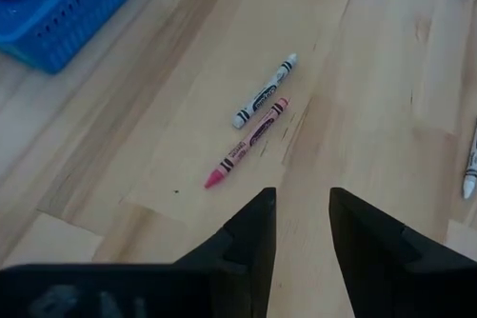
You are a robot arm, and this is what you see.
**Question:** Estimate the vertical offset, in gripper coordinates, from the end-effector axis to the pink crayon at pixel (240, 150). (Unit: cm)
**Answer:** down by 2.4

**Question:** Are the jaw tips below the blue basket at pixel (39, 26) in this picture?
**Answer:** yes

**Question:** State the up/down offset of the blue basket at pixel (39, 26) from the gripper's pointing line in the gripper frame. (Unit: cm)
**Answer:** up by 6.2

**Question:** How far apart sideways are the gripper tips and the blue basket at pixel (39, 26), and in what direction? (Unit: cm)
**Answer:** left by 15.0

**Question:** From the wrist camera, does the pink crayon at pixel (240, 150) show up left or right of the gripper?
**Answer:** left

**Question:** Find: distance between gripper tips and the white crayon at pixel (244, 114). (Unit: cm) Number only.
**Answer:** 14.0

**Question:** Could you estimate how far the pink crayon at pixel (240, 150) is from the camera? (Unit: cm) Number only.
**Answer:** 22.9

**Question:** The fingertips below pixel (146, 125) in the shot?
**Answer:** yes

